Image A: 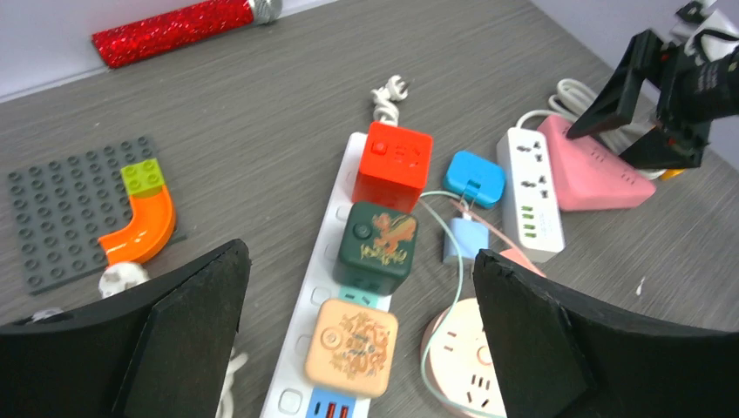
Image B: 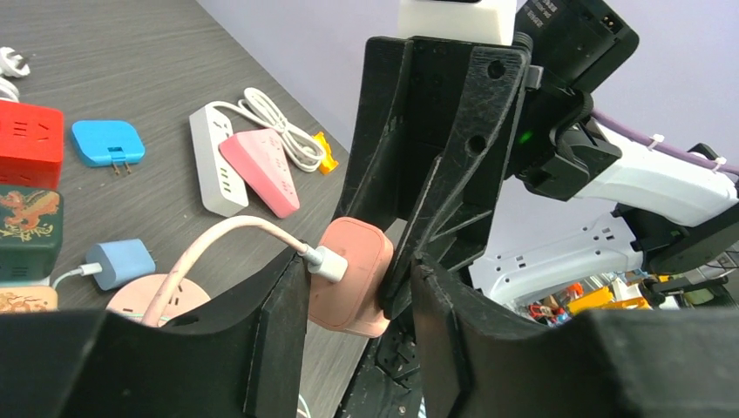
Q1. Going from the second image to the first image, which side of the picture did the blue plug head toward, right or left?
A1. right

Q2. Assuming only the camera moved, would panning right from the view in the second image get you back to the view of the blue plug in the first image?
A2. no

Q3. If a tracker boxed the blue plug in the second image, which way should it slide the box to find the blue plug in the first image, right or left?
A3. right

